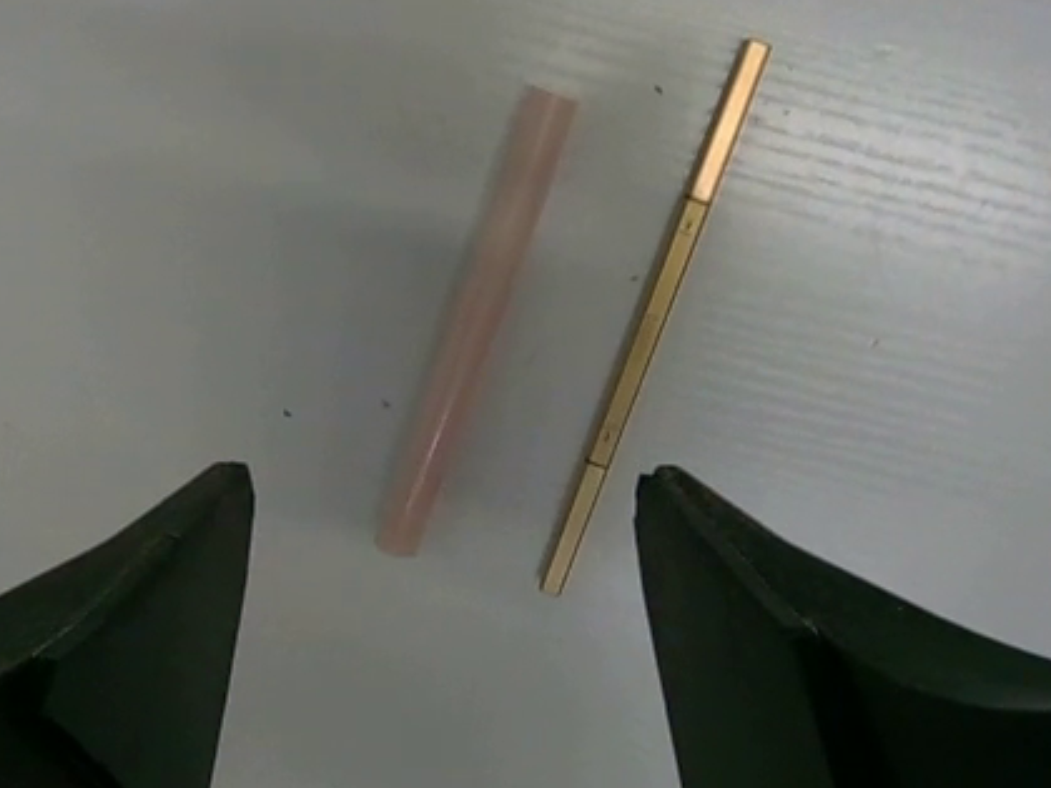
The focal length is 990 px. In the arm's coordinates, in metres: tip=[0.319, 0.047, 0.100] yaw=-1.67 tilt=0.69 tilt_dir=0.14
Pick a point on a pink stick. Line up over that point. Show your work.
Pink stick: pixel (545, 114)
Going straight down, the gripper lands at: (529, 338)
Error right in the picture ≈ 0.003 m
Error up in the picture ≈ 0.059 m
Picture right, in the arm's axes = (cos(yaw), sin(yaw)) = (cos(-1.67), sin(-1.67)) = (-0.099, -0.995)
Picture up, in the arm's axes = (-sin(yaw), cos(yaw)) = (0.995, -0.099)
Move = error right × picture right + error up × picture up = 0.003 × (-0.099, -0.995) + 0.059 × (0.995, -0.099) = (0.058, -0.009) m
Target = tip + move = (0.319, 0.047) + (0.058, -0.009) = (0.377, 0.038) m
Length of the move = √(0.058² + (-0.009)²) = 0.059 m
Lined up before moving (within 0.02 m)? 0.059 ≥ 0.02, so no
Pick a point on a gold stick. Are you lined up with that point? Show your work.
Gold stick: pixel (728, 119)
Going straight down, the gripper lands at: (529, 338)
Error right in the picture ≈ 0.048 m
Error up in the picture ≈ 0.056 m
Picture right, in the arm's axes = (cos(yaw), sin(yaw)) = (cos(-1.67), sin(-1.67)) = (-0.099, -0.995)
Picture up, in the arm's axes = (-sin(yaw), cos(yaw)) = (0.995, -0.099)
Move = error right × picture right + error up × picture up = 0.048 × (-0.099, -0.995) + 0.056 × (0.995, -0.099) = (0.051, -0.053) m
Target = tip + move = (0.319, 0.047) + (0.051, -0.053) = (0.370, -0.006) m
Length of the move = √(0.051² + (-0.053)²) = 0.074 m
Lined up (within 0.02 m)? 0.074 ≥ 0.02, so no
